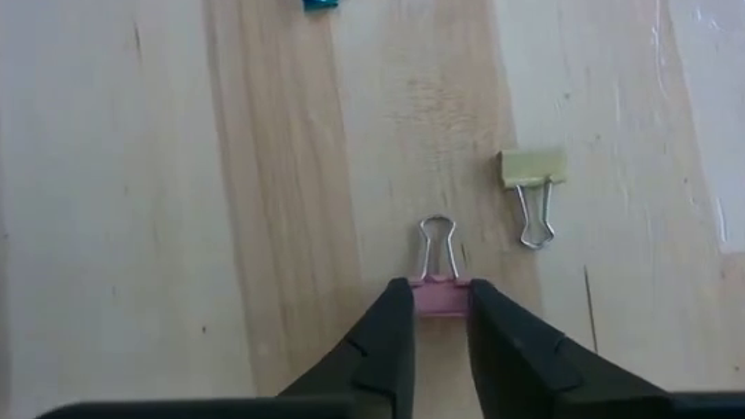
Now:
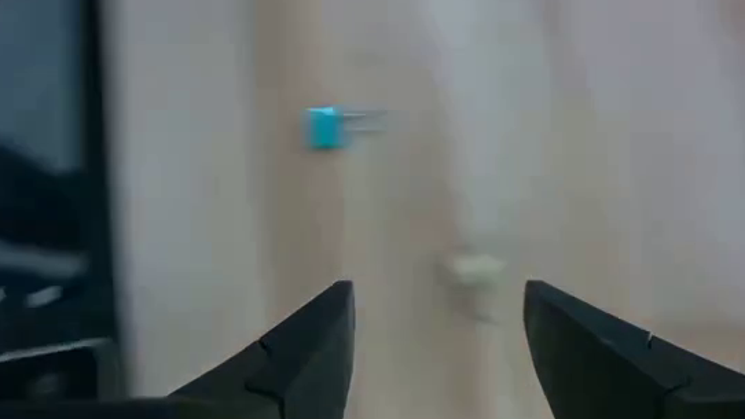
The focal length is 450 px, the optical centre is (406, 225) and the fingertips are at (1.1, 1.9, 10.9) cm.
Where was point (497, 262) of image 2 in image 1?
[562, 157]
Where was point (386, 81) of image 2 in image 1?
out of view
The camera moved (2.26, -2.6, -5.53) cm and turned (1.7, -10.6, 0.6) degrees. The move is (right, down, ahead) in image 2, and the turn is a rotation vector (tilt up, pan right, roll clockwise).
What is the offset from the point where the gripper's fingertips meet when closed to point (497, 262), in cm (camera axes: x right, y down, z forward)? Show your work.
Same point in image 1: (562, 157)
Lens distortion: small
Corrected for the turn = (562, 157) rotated by (-1.7, 10.6, -0.6) degrees = (661, 163)
Shift in x = 661 − 497 = 164 px
Pixels from centre = 661 − 406 = 255 px
Depth = (focal length × move right − pixels from centre × move ahead) / shift = (450 × 2.26 − 255 × (-5.53)) / 164 = (1017 − (-1410.15)) / 164 = 2427.15 / 164 = 14.8 cm
Right of the camera = (x − centre x) × depth / focal length = (497 − 406) × 14.8 / 450 = 3.0 cm
Down from the camera = (y − centre y) × depth / focal length = (262 − 225) × 14.8 / 450 = 1.2 cm
From the fingertips = (right, down, depth) − fingertips = (3.0, 1.2, 14.8) − (1.1, 1.9, 10.9) = (1.9, -0.7, 3.9) cm
Between the fingers? no
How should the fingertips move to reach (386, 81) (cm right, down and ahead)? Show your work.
Same point in image 1: out of view, so can't triangulate
Depth by eye ≈ 16.6 cm
Right of the camera = (x − centre x) × depth / focal length = (386 − 406) × 16.6 / 450 = -0.7 cm
Down from the camera = (y − centre y) × depth / focal length = (81 − 225) × 16.6 / 450 = -5.3 cm
From the fingertips = (right, down, depth) − fingertips = (-0.7, -5.3, 16.6) − (1.1, 1.9, 10.9) = (-1.8, -7.2, 5.7) cm
Between the fingers? no
